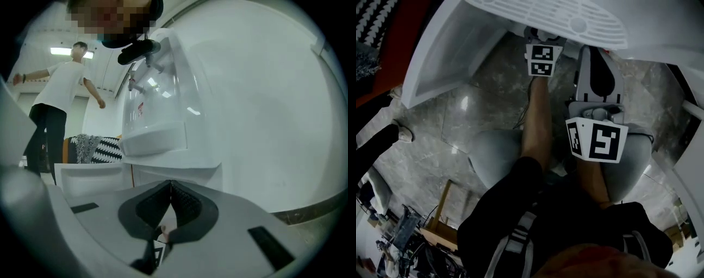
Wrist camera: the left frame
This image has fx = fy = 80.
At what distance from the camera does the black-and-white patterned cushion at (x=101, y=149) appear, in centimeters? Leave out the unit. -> 43.3
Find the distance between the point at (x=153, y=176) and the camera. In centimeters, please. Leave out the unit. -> 20.8
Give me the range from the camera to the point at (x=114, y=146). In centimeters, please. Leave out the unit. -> 50.2
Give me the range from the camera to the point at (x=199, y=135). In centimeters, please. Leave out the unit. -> 8.6
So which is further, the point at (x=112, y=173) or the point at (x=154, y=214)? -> point at (x=112, y=173)
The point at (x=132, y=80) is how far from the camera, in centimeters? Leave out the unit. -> 22.7
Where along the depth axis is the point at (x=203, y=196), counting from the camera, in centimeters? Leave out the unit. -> 6.4
